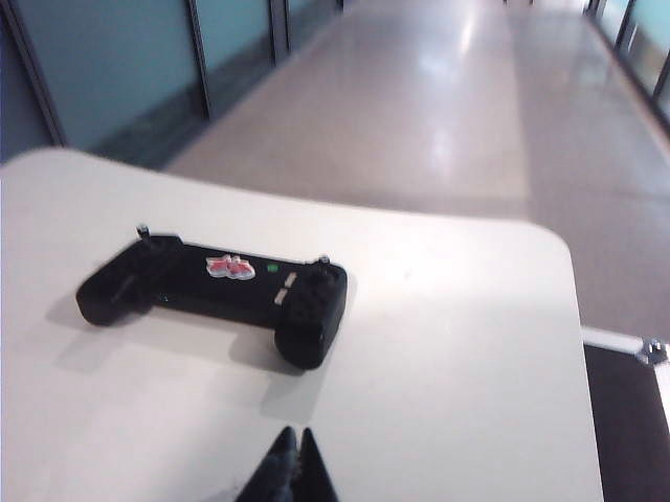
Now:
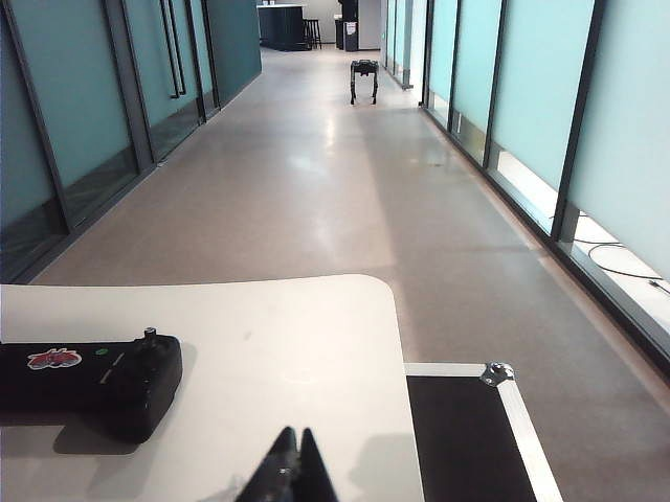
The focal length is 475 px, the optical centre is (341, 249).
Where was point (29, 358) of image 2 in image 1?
[208, 262]
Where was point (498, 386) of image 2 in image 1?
[656, 368]
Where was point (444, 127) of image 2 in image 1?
[612, 40]
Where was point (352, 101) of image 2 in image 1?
[504, 0]
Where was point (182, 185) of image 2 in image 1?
[313, 81]
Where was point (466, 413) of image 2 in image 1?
[615, 389]
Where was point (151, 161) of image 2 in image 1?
[286, 52]
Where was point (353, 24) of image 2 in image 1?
out of view
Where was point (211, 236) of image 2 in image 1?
[338, 140]
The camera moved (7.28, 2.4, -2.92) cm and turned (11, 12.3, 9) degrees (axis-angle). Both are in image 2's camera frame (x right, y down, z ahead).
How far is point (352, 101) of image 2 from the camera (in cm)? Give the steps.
Same point in image 1: (504, 0)
Lens distortion: small
With the camera's turn undone = (504, 0) rotated by (-11, -12.3, -9) degrees = (359, 102)
Parallax in x = 359 - 352 = 7 px, too small to triangulate
Estimated depth ≈ 536.1 cm
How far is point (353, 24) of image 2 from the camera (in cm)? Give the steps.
Same point in image 1: out of view, so can't triangulate
Estimated depth ≈ 744.6 cm
